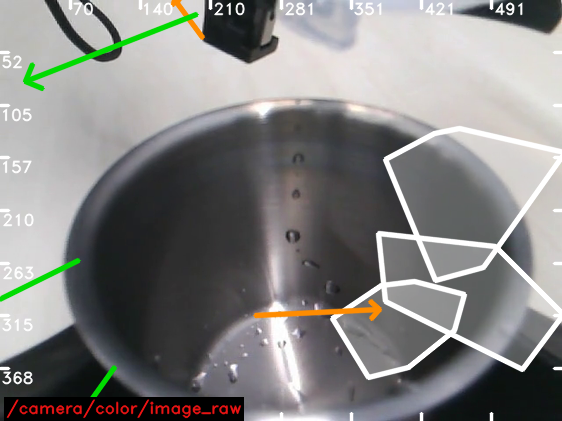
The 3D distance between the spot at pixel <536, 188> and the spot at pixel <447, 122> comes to 5.9cm.
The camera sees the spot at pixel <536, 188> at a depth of 19.4cm.
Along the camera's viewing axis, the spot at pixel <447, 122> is 23.5cm out.
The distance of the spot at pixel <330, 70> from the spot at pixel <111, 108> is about 14.0cm.
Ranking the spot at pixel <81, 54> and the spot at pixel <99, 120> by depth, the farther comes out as the spot at pixel <81, 54>.
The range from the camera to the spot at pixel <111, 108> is 26.3cm.
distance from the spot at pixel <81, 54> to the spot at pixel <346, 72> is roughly 19.5cm
